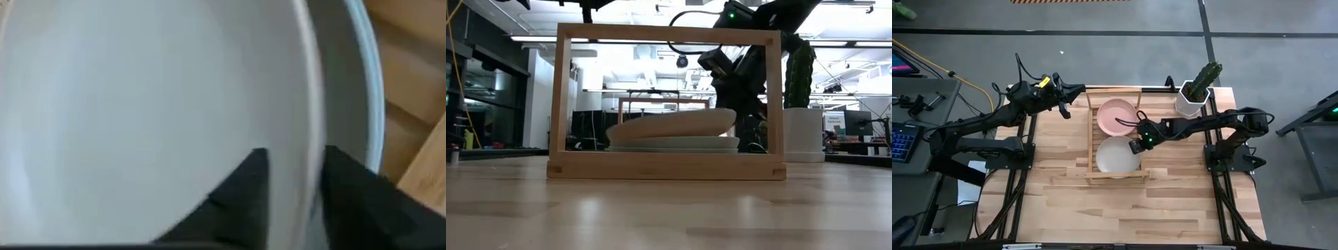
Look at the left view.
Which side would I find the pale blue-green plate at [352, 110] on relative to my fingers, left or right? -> right
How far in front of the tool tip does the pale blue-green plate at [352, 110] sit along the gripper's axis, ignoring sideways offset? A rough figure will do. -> ~5 cm
